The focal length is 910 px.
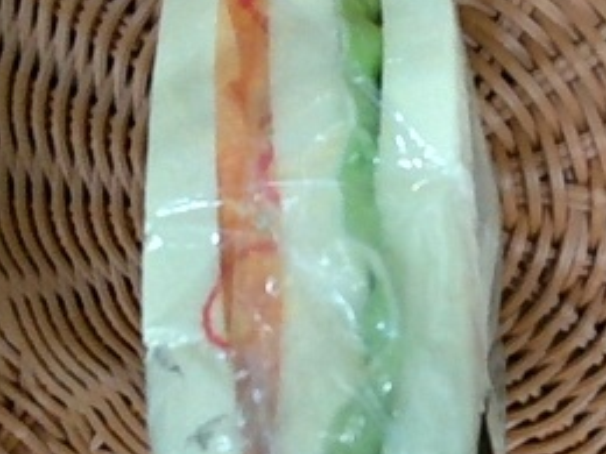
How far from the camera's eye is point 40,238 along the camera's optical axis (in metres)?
0.220

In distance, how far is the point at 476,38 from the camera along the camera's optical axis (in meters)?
0.179

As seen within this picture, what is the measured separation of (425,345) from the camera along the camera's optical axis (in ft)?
0.400

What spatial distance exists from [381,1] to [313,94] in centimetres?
2.1

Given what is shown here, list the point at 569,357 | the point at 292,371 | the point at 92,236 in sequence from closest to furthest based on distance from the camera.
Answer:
the point at 292,371 < the point at 569,357 < the point at 92,236

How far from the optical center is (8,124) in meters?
0.214

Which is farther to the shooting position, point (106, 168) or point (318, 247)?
point (106, 168)

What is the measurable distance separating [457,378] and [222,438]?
1.26 inches

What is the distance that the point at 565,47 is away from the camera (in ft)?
0.570

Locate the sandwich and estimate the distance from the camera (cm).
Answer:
(311, 341), 12.1 cm

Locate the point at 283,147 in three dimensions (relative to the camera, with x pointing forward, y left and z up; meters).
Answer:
(0.128, 0.002, 0.011)

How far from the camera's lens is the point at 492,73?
0.590ft

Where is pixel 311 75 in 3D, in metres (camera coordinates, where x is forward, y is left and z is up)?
(0.131, -0.001, 0.022)

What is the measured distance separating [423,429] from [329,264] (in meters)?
0.025

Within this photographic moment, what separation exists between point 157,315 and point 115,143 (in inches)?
3.42

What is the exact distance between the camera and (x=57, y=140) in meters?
0.210

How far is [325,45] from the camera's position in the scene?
0.434 feet
